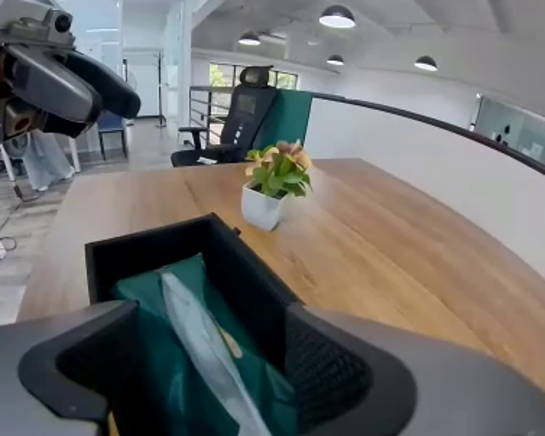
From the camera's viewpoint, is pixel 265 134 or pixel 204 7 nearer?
pixel 265 134

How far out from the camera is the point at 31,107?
107 mm

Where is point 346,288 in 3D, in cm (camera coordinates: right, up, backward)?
(10.2, -9.5, -30.0)

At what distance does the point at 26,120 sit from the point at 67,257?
19.1 centimetres

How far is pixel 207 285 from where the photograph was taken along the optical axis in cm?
15.2

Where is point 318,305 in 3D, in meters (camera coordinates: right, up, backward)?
(0.059, -0.106, -0.267)

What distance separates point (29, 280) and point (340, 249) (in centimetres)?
46.0

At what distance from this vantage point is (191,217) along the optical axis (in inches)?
14.08

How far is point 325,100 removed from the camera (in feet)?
3.286

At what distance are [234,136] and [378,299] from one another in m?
1.544

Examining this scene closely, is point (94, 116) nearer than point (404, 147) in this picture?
Yes

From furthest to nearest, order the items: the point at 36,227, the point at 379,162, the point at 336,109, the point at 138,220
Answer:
1. the point at 36,227
2. the point at 336,109
3. the point at 379,162
4. the point at 138,220

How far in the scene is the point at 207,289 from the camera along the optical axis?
0.147 m

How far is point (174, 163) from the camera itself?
56.60 inches

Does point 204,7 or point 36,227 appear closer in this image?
point 36,227

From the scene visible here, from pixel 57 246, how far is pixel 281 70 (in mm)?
6292

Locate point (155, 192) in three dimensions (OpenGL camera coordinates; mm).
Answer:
(-238, 50, -399)

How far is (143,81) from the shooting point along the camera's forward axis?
376.9 centimetres

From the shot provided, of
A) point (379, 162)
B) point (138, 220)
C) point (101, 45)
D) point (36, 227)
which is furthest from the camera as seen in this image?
point (101, 45)

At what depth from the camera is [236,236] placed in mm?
199

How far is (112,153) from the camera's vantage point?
8.300 feet

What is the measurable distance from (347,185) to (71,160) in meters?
3.227

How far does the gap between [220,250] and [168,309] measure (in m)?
0.090
